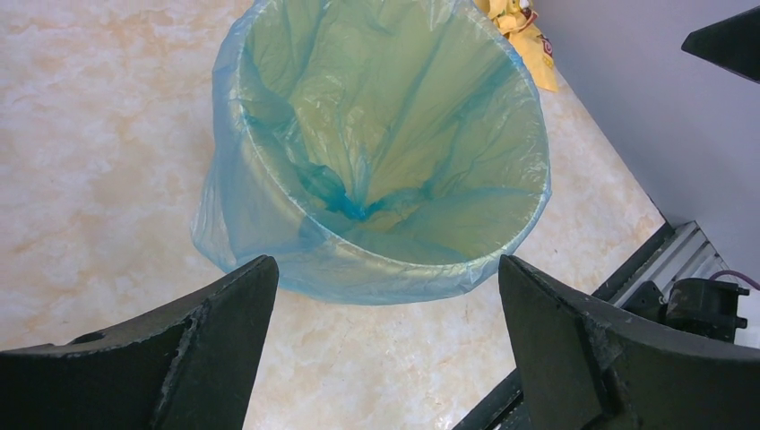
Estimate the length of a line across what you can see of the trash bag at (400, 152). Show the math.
Real span: about 24.0 cm
Edge pixels: (214, 152), (548, 152)
Apparent span = 548 - 214 = 334 px
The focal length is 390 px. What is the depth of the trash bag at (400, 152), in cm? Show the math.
Distance from the camera = focal length * real span / apparent span = 390 * 24.0 / 334 = 28.0 cm
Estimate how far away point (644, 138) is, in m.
0.761
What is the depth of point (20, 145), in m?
0.388
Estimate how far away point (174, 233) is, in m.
0.412
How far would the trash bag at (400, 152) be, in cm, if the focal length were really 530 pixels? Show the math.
Distance from the camera = focal length * real span / apparent span = 530 * 24.0 / 334 = 38.1 cm
